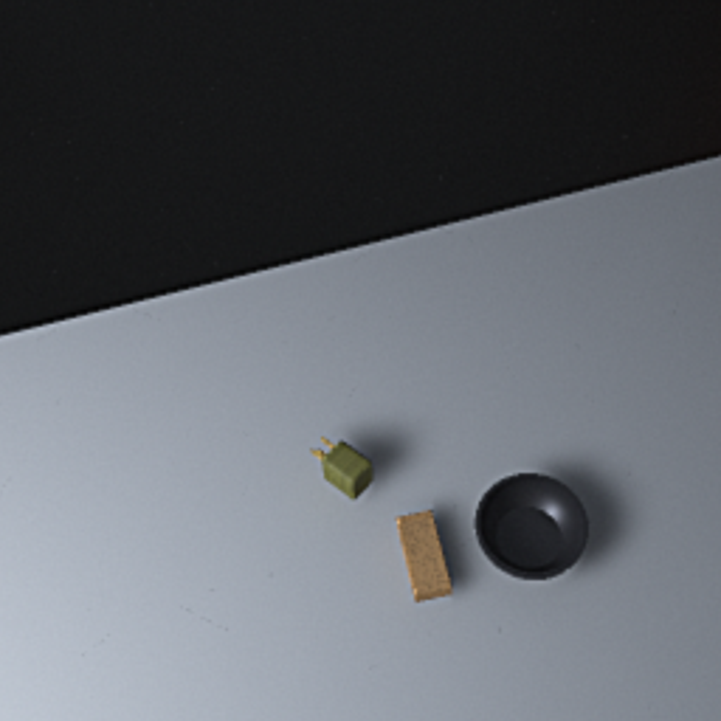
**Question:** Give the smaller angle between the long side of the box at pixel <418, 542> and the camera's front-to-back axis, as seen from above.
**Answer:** About 7°

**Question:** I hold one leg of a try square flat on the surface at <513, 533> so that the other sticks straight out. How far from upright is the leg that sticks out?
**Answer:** About 1°

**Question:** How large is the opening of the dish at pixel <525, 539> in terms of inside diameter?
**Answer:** About 0.074 m

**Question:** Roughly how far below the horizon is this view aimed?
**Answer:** About 58°

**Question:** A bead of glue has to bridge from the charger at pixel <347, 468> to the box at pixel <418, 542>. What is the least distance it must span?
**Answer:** About 0.037 m

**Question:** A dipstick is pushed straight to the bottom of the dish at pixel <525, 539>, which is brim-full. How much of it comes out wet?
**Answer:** About 0.023 m

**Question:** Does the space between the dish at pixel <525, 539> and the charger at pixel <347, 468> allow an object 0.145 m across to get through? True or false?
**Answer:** False

